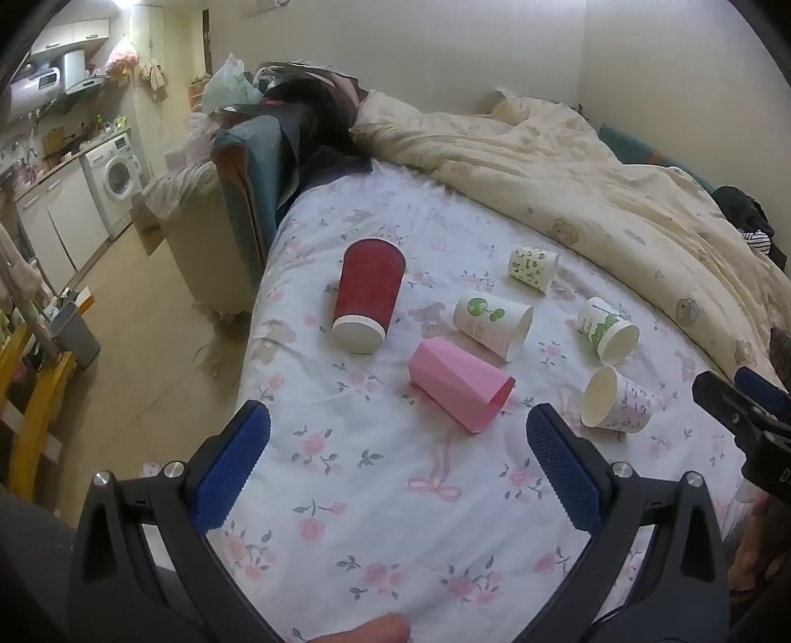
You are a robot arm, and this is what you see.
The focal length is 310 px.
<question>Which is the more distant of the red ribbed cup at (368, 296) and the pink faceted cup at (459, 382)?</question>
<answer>I'd go with the red ribbed cup.</answer>
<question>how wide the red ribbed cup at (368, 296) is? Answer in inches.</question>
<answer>Probably around 2.8 in.</answer>
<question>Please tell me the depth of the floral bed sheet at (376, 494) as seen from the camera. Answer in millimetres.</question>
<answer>Estimated at 231 mm.</answer>
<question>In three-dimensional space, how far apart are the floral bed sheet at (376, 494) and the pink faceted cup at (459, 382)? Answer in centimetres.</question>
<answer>About 12.4 cm, straight-line.</answer>
